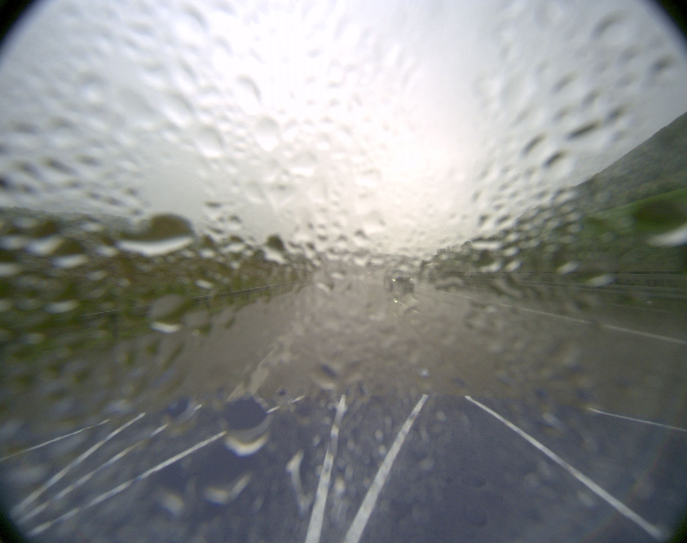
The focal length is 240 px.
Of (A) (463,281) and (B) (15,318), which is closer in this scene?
(B) (15,318)

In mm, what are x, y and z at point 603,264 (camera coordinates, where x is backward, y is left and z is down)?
(-31342, -33652, -1266)

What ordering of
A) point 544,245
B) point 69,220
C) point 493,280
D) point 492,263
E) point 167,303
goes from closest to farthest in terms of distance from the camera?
1. point 167,303
2. point 493,280
3. point 69,220
4. point 544,245
5. point 492,263

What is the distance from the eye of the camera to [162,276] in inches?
590

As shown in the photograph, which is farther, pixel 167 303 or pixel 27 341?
pixel 167 303

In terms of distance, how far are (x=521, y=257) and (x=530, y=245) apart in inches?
108

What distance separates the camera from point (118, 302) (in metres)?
10.3

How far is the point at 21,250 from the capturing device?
1040 centimetres

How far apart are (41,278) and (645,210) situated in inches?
2040

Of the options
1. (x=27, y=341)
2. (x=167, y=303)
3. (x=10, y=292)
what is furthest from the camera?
(x=167, y=303)

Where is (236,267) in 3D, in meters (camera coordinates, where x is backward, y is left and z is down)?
(-26.81, 12.07, -0.70)

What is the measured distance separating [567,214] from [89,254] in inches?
2512

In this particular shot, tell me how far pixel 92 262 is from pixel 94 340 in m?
7.85

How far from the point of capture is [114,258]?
13948 mm

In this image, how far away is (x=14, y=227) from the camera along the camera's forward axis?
11794mm

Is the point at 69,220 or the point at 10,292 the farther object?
the point at 69,220

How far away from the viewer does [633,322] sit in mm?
8527

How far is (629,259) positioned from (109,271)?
1919 inches

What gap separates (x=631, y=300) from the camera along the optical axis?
892 cm

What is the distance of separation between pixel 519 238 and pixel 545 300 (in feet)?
168

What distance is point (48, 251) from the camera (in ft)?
37.3

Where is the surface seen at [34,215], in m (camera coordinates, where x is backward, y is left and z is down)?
(-15.01, 19.29, -3.61)

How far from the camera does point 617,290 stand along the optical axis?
8923mm
